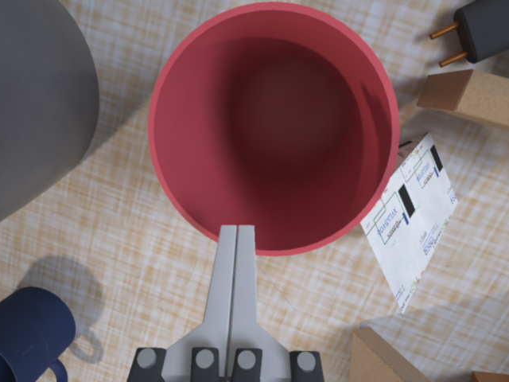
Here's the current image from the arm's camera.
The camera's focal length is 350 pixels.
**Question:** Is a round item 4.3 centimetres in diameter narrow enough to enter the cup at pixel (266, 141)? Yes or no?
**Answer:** yes

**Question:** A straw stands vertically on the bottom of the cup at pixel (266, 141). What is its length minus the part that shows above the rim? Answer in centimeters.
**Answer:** about 12.9 centimetres

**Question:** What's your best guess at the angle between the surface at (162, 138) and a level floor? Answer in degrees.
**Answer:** about 90°

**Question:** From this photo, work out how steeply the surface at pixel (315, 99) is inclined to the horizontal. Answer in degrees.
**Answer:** about 0°

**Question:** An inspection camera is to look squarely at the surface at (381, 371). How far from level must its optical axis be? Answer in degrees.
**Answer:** about 31°

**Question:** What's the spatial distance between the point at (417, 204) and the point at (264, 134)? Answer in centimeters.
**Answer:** about 11.8 centimetres

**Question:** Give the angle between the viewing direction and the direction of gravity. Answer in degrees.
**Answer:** about 18°

